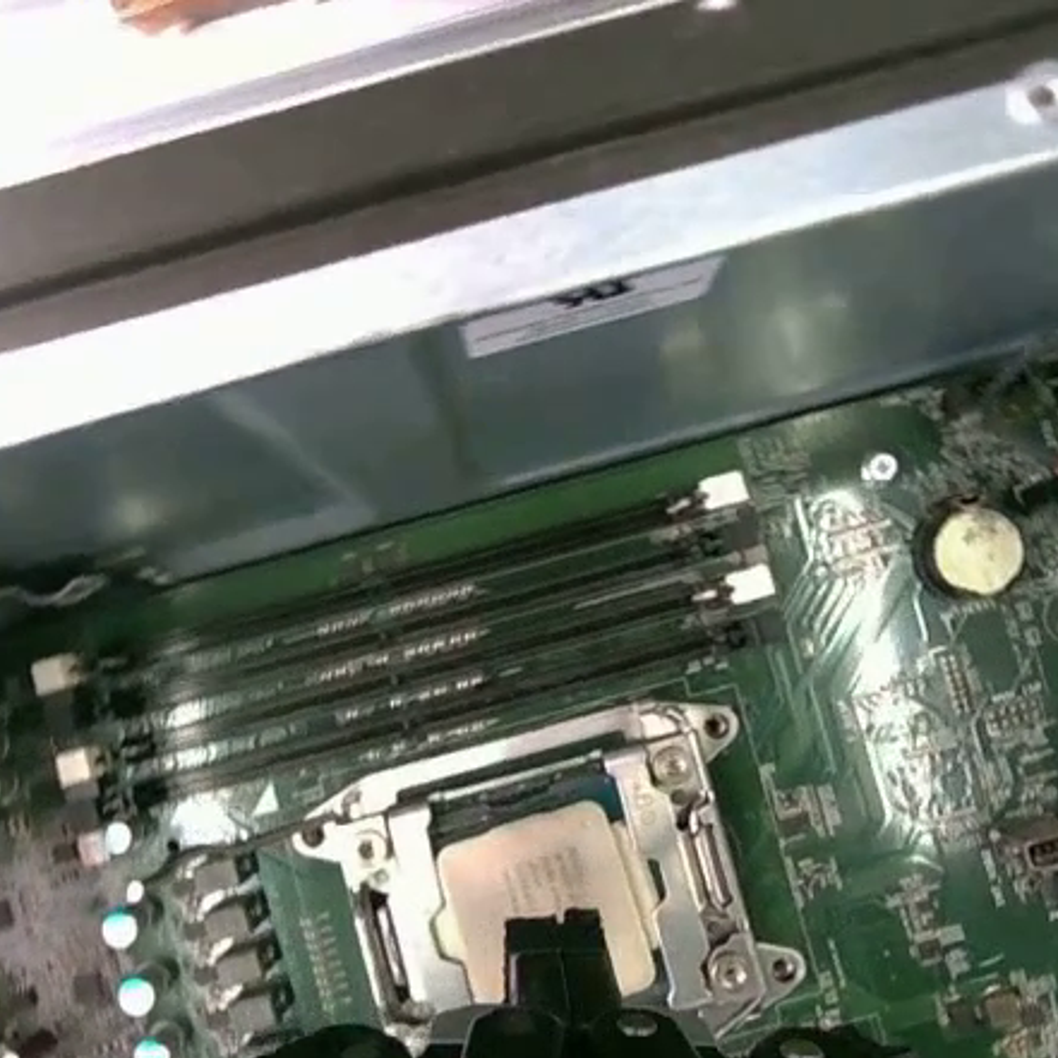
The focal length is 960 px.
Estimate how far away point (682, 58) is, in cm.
6.8
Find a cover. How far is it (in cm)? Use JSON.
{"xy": [694, 831], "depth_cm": 20.8}
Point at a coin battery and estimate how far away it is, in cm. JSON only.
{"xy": [972, 548], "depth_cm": 21.1}
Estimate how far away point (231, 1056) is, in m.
0.211
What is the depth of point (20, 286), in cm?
6.8
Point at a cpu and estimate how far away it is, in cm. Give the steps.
Location: (519, 886)
Edges: (444, 907), (652, 895)
Apparent size = sqrt((652 - 444)**2 + (907 - 895)**2) = 208 px
Actual size ~ 4.5 cm
Distance from the camera = focal length * actual size / apparent size = 960 * 4.5 / 208 = 20.8 cm
